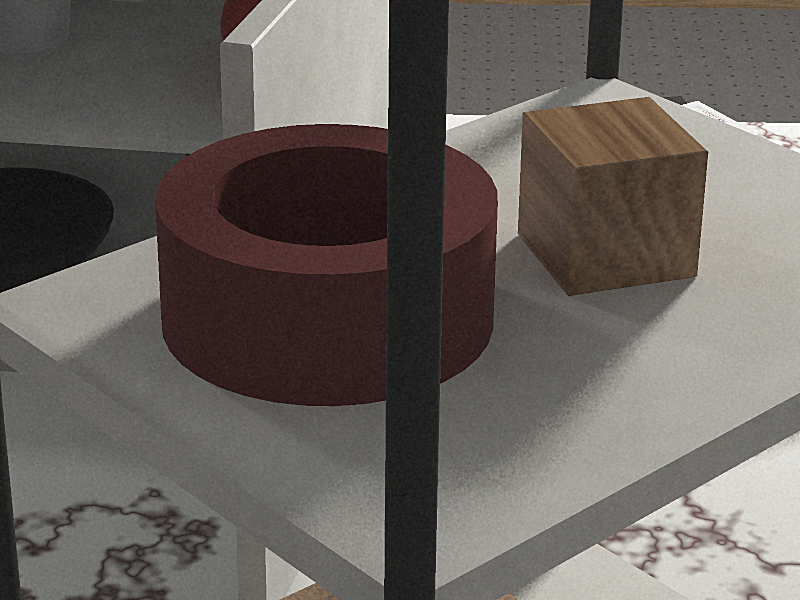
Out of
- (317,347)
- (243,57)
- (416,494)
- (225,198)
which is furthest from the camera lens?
(243,57)

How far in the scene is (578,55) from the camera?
4.051 metres

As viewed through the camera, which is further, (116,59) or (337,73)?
(116,59)

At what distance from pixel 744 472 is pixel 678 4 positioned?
129.15 inches

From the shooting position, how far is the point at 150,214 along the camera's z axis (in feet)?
4.421

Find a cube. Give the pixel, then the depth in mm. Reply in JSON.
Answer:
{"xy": [611, 195], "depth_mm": 718}

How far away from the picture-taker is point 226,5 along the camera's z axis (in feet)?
3.778

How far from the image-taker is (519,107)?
87.8 centimetres

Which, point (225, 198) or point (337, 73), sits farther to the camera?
point (337, 73)

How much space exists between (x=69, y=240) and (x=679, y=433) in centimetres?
71.4

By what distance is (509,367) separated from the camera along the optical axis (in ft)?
2.261

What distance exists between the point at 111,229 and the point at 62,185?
0.042 metres

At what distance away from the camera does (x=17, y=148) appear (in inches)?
52.77

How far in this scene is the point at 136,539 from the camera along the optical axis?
3.427ft

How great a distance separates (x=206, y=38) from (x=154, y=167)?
0.133m

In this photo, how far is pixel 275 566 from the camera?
0.976 m

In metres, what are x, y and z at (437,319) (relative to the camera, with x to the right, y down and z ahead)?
(0.010, 0.005, 0.528)

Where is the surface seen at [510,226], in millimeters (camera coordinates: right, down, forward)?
(41, -28, 780)
